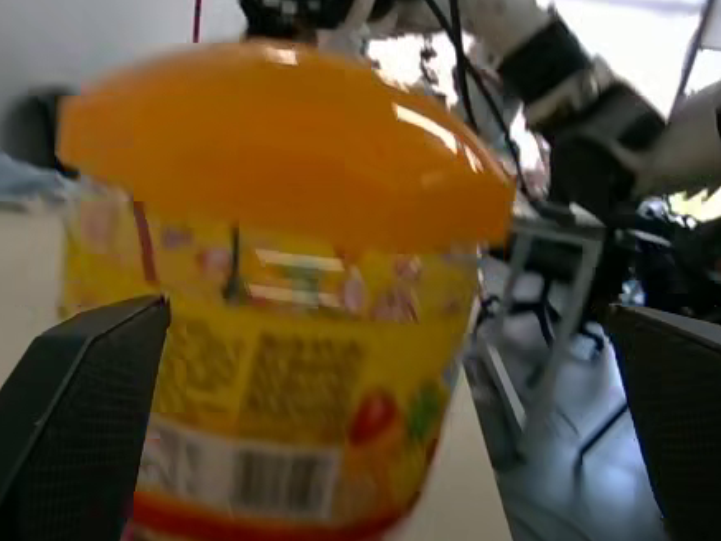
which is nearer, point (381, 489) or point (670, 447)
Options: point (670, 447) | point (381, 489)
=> point (670, 447)
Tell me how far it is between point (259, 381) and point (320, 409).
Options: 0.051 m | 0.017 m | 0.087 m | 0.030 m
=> 0.017 m
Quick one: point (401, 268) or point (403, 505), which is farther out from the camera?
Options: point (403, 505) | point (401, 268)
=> point (403, 505)
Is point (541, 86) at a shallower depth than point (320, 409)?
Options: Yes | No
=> No
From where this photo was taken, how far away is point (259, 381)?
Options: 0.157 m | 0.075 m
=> 0.157 m
